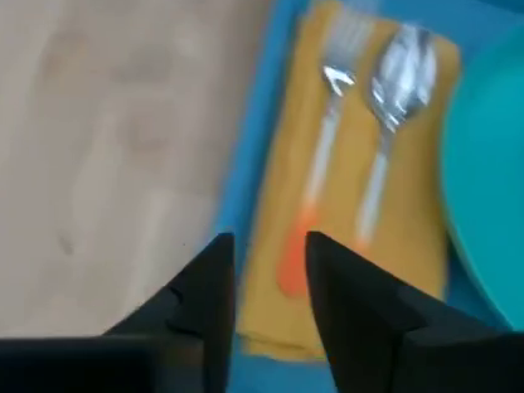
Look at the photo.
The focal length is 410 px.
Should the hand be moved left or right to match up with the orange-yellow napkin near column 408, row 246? right
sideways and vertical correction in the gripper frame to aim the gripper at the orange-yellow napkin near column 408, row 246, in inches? 3.7 inches to the right; 2.6 inches down
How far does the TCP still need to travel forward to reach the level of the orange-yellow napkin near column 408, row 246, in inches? 4.5 inches
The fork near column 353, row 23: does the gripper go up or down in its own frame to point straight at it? up
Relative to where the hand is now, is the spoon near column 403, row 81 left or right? right
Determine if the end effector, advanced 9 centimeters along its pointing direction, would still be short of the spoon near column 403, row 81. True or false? true
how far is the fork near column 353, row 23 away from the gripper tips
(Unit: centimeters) 22.2 centimeters
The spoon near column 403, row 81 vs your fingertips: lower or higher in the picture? higher
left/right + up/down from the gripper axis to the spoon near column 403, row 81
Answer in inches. 4.0 inches to the right; 0.9 inches up
